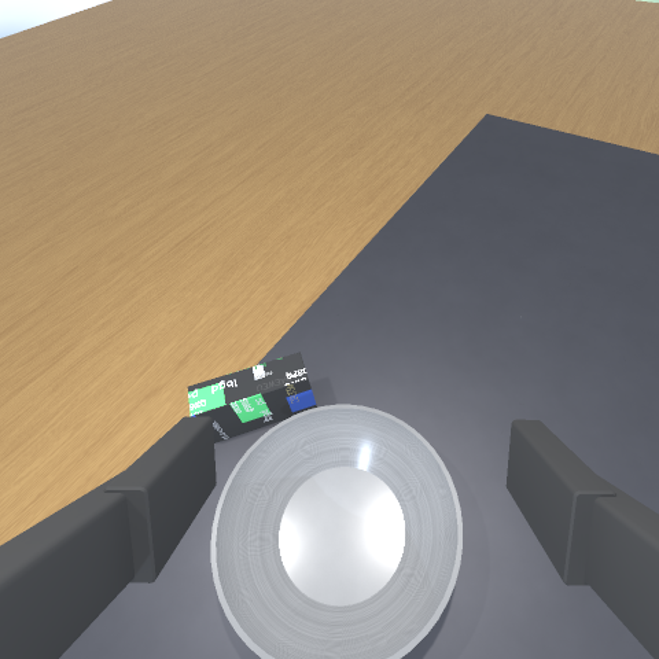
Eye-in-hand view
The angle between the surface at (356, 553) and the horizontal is 0°.
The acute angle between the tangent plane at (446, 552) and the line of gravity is 31°.
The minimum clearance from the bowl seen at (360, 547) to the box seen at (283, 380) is 26 millimetres.
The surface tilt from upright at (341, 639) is 42°.
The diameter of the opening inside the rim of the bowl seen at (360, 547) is 212 millimetres.
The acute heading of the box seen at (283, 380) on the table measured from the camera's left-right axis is 16°.
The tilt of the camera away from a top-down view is 38°.
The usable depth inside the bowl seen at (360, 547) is 54 millimetres.
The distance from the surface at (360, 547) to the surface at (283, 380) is 180 millimetres.
